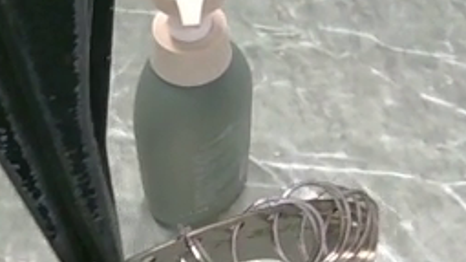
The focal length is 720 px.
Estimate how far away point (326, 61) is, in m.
0.59
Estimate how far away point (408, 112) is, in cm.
55.4
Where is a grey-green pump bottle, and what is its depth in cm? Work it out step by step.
Position in the image: (194, 92)
Opposite edges: (139, 80), (251, 80)
Span in pixels = 251 - 139 = 112 px
Real span: about 6.9 cm
Distance from the camera = focal length * real span / span in pixels = 720 * 6.9 / 112 = 44.4 cm
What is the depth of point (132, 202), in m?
0.54
